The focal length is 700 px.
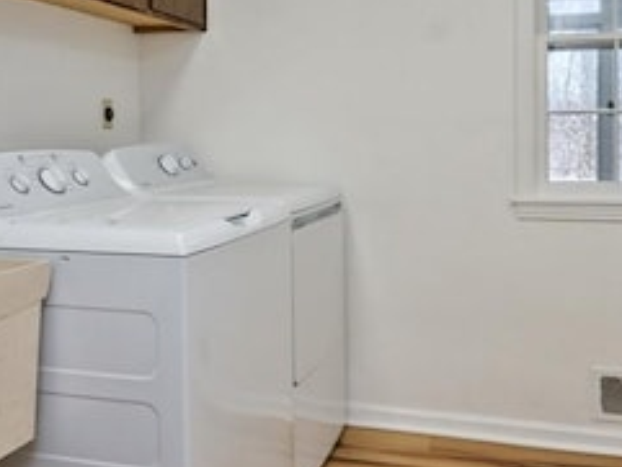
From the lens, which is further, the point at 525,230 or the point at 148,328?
the point at 525,230

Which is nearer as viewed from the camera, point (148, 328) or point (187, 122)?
point (148, 328)

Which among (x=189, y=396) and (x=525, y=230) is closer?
(x=189, y=396)

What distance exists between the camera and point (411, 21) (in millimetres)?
2539

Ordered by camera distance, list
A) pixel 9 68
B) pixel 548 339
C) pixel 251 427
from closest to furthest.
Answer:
pixel 251 427, pixel 9 68, pixel 548 339

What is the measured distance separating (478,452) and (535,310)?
53 centimetres

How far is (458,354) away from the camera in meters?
2.67

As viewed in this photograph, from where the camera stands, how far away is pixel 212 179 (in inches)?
108

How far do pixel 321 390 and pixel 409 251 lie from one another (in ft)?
2.01

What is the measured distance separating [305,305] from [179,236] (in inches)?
33.6

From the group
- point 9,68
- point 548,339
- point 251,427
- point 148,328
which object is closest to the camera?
point 148,328

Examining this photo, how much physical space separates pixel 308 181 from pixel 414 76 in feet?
1.88

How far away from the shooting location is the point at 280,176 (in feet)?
9.07

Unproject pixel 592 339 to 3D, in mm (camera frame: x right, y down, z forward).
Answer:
(987, 355, 2525)

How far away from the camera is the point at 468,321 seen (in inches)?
104

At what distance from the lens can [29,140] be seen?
2.26 metres

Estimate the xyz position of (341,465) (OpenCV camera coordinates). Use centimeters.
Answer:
(11, 77, 250)

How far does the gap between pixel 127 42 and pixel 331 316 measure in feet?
4.49

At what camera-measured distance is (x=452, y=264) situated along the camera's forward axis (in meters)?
2.63

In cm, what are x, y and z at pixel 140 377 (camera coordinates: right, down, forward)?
(-35, 29, 150)

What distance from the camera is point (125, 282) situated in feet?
4.85

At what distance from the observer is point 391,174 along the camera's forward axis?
2.64 metres

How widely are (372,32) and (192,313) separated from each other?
1.53 meters
